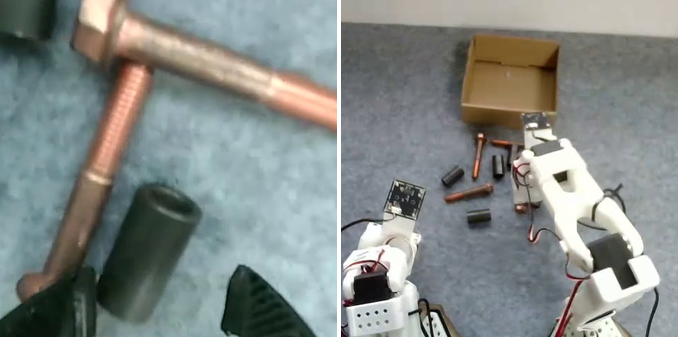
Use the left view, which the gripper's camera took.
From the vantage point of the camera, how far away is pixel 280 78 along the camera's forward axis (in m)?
0.105

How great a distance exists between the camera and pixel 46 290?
107mm

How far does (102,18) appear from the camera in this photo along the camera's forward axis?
0.093 m

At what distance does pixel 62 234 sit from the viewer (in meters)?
0.117

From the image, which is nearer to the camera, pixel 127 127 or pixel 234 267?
pixel 127 127

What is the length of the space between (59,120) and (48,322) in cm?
4.9

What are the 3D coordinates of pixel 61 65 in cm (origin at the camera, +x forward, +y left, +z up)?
(10.8, 2.6, 2.5)

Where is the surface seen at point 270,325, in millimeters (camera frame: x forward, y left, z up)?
(98, -22, -34)

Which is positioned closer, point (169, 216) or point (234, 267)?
point (169, 216)

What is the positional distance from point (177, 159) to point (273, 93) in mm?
28

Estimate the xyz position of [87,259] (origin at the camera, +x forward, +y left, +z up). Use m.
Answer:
(0.125, 0.023, -0.026)

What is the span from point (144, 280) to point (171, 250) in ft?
0.035

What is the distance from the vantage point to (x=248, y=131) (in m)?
0.116

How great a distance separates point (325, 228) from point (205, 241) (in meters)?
0.033

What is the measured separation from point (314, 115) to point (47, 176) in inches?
2.66

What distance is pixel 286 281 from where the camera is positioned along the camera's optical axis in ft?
0.432

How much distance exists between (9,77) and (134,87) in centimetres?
3.1

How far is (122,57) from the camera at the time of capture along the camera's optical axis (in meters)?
0.104

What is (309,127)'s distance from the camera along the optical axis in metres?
0.117

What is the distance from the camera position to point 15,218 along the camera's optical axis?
119mm
